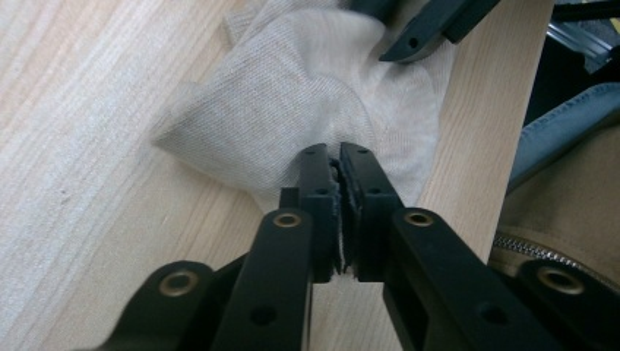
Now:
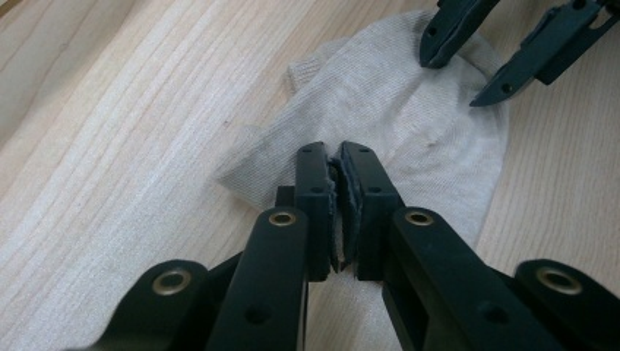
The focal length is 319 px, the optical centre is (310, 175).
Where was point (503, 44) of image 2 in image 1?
out of view
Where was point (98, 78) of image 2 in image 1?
out of view
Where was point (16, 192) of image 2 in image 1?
out of view
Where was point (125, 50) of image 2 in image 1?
out of view
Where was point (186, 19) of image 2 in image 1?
out of view
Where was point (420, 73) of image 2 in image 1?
out of view
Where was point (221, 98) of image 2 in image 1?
out of view
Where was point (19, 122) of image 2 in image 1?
out of view
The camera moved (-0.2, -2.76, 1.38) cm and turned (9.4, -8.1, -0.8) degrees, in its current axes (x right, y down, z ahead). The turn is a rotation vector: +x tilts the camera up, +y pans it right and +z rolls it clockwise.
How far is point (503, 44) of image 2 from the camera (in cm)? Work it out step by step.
In image 1: out of view, so can't triangulate
Estimated depth ≈ 14.6 cm
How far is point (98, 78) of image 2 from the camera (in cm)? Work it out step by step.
In image 1: out of view, so can't triangulate
Estimated depth ≈ 12.4 cm
